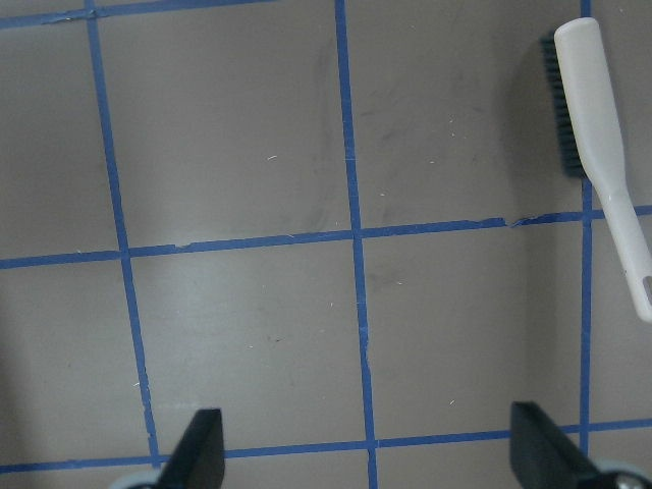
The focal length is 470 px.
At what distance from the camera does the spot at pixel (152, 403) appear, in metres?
0.521 metres
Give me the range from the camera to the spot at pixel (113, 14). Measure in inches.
17.7 inches
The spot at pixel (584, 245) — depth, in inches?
19.1 inches
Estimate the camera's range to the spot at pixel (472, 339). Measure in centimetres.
50.4 centimetres
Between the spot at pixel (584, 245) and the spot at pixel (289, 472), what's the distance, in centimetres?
40.3 centimetres
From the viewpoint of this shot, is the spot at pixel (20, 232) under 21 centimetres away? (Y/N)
N
